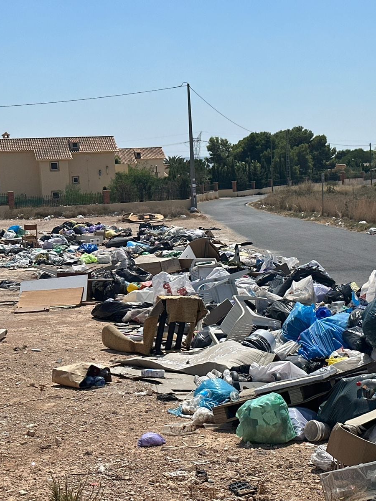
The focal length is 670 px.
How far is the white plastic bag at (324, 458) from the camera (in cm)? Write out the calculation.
Opposite edges: (323, 444), (323, 471)
True span ≈ 17.7 cm
Apparent span = 471 - 444 = 27 px
Distance = focal length * true span / apparent span = 670 * 17.7 / 27 = 439.2 cm
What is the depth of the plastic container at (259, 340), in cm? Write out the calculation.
Opposite edges: (244, 338), (275, 347)
True span ≈ 36.1 cm
Apparent span = sqrt((275 - 244)^2 + (347 - 338)^2) = 32 px
Distance = focal length * true span / apparent span = 670 * 36.1 / 32 = 755.8 cm
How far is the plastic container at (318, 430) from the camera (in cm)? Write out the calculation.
Opposite edges: (303, 431), (330, 431)
True span ≈ 19.9 cm
Apparent span = 330 - 303 = 27 px
Distance = focal length * true span / apparent span = 670 * 19.9 / 27 = 493.8 cm
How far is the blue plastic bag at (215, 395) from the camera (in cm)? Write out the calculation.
Opposite edges: (199, 405), (232, 386)
True span ≈ 34.1 cm
Apparent span = sqrt((232 - 199)^2 + (405 - 386)^2) = 38 px
Distance = focal length * true span / apparent span = 670 * 34.1 / 38 = 601.2 cm
